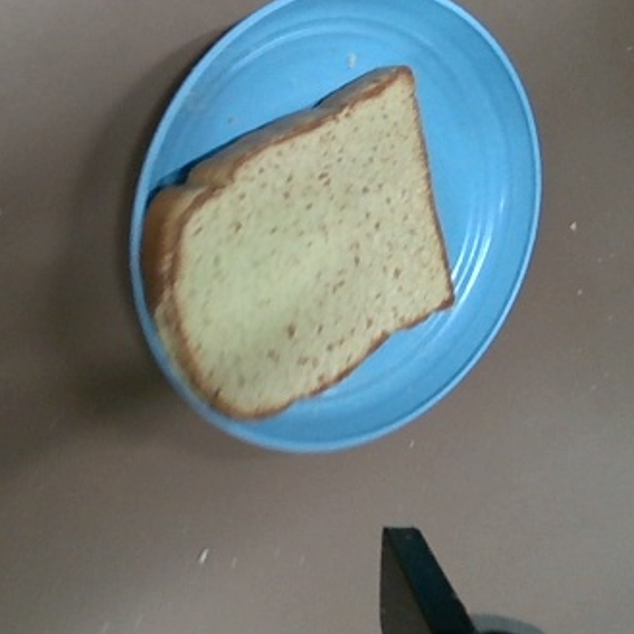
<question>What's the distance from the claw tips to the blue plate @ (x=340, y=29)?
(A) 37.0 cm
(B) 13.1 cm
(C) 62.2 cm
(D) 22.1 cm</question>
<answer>(D) 22.1 cm</answer>
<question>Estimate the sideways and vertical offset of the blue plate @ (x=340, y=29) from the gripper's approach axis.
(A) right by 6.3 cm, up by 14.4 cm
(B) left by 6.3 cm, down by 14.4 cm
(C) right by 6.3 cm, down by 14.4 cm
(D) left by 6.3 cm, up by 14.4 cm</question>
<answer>(A) right by 6.3 cm, up by 14.4 cm</answer>
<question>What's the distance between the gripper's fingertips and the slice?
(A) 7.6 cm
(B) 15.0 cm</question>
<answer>(B) 15.0 cm</answer>
